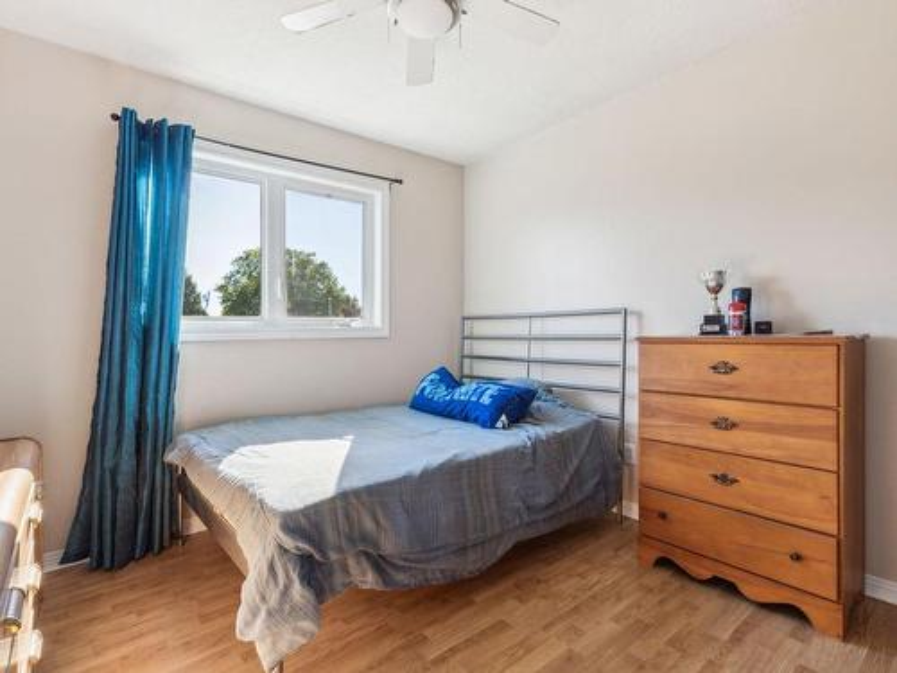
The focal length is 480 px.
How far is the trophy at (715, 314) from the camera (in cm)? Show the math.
Endpoints: (712, 269), (713, 334)
True size ≈ 29.0 cm
Size in pixels = sqrt((713 - 712)^2 + (334 - 269)^2) = 65 px
Distance = focal length * true size / size in pixels = 480 * 29.0 / 65 = 214.2 cm
